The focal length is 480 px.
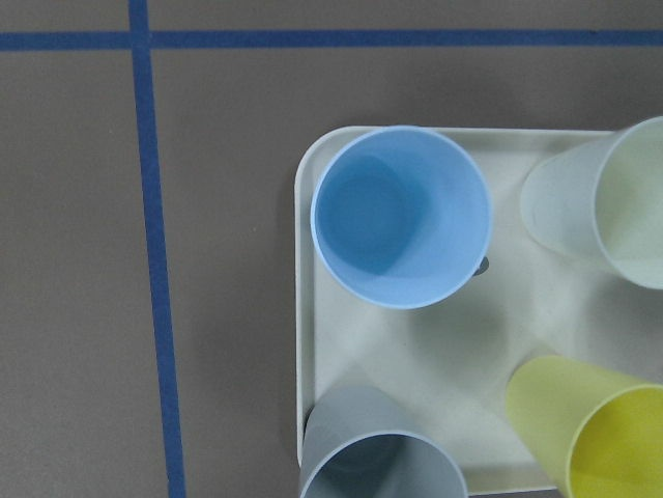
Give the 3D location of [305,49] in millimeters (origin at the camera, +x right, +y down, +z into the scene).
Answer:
(-15, -114, 272)

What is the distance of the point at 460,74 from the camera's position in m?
0.283

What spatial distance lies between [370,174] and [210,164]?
0.090m

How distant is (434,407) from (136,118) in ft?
0.793

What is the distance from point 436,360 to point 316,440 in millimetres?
95

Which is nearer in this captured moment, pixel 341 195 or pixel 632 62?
pixel 341 195

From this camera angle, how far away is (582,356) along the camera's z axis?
306mm

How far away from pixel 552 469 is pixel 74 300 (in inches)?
10.36

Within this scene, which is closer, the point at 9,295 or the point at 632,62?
the point at 9,295

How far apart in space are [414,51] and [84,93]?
0.185 m

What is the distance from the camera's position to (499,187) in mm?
289

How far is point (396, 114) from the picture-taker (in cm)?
28.1

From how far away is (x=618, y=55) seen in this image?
0.965 ft

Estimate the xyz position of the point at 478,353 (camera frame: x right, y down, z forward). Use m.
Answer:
(0.090, 0.062, 0.297)

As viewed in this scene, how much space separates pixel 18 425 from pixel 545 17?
15.22 inches

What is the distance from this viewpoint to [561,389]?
0.248 metres

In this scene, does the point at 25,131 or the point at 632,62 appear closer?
the point at 25,131

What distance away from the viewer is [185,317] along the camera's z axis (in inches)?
10.87

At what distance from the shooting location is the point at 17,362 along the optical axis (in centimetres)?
26.7

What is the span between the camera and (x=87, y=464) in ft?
0.906

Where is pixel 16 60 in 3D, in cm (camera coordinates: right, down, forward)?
(-16.8, -10.1, 25.4)
